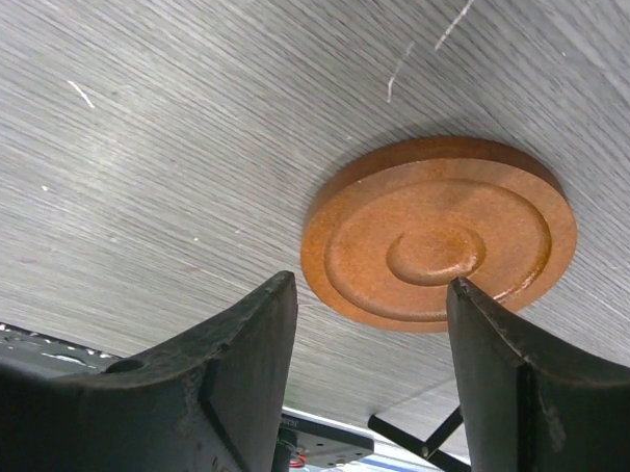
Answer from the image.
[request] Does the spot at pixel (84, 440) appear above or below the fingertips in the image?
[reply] below
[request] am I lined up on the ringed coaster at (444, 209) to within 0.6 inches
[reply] no
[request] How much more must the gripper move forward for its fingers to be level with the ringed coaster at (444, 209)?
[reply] 2.9 centimeters
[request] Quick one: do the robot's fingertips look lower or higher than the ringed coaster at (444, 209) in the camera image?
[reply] lower
